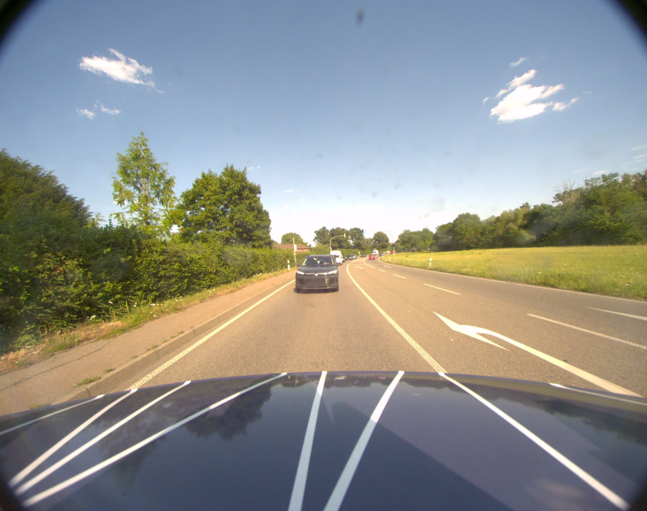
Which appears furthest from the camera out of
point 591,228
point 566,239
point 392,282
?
point 566,239

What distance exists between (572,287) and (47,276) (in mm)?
15012

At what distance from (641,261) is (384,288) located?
16757 millimetres

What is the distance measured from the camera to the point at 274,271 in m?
20.4

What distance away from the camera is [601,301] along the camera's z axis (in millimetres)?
6860

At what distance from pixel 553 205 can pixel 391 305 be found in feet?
275

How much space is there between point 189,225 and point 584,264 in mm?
32801

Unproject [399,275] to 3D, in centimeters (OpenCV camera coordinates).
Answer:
(558, 132, 1703)

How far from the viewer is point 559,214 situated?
6038 cm

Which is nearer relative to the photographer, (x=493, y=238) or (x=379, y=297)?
(x=379, y=297)

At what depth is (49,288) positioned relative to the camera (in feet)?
14.5

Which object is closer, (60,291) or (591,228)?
(60,291)

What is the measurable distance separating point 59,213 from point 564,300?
2102 centimetres

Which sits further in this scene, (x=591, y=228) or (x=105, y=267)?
(x=591, y=228)

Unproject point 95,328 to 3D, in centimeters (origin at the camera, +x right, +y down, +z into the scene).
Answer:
(-497, 152, 492)

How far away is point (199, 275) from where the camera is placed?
32.1 ft

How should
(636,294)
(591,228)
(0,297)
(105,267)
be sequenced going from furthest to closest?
(591,228) → (636,294) → (105,267) → (0,297)

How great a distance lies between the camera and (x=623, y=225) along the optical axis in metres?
38.9

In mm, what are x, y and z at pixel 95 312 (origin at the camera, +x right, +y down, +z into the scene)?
(-5063, 1188, 5015)

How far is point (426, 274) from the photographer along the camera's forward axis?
57.4 ft

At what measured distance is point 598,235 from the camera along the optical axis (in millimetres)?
42181

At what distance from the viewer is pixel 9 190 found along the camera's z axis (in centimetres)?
964

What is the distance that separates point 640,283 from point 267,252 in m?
20.3
